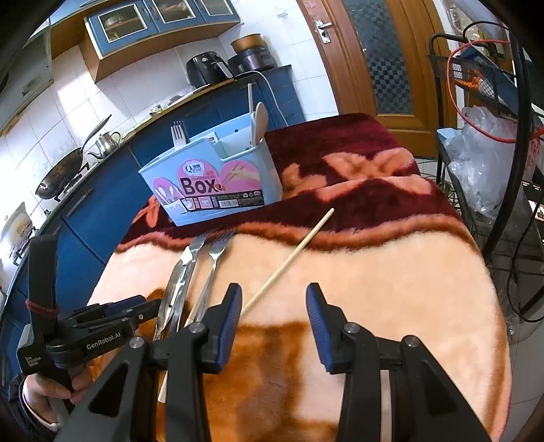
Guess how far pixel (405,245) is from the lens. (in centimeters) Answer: 15.1 centimeters
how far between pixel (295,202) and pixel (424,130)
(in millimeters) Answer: 1346 millimeters
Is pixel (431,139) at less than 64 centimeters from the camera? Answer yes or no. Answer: no
